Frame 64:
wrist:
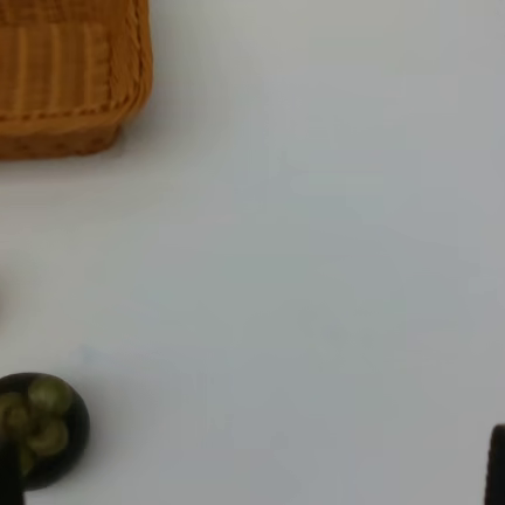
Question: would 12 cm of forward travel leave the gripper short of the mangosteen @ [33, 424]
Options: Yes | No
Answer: Yes

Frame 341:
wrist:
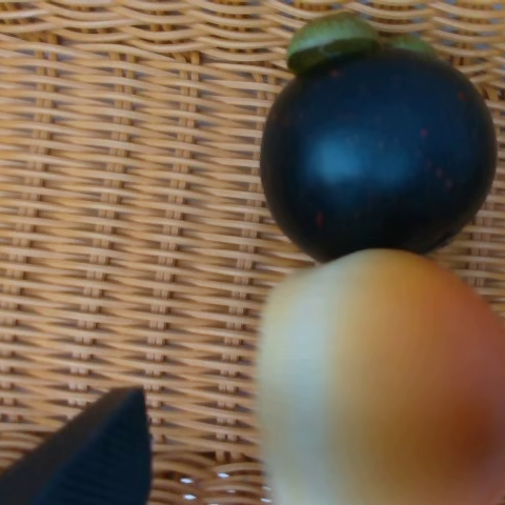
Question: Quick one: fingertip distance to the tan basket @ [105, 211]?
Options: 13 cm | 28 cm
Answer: 13 cm

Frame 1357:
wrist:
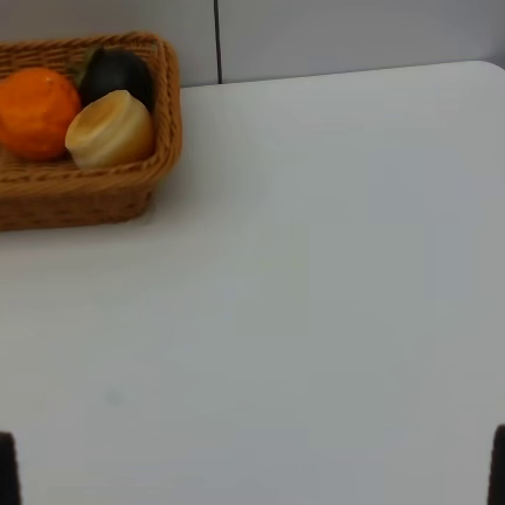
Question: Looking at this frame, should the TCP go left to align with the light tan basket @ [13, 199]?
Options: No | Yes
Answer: Yes

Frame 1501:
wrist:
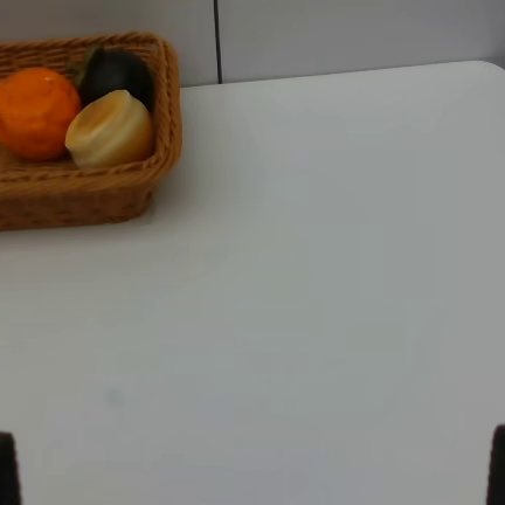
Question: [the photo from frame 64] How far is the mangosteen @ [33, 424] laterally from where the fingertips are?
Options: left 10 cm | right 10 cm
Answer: left 10 cm

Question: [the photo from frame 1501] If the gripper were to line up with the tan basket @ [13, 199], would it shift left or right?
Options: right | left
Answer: left

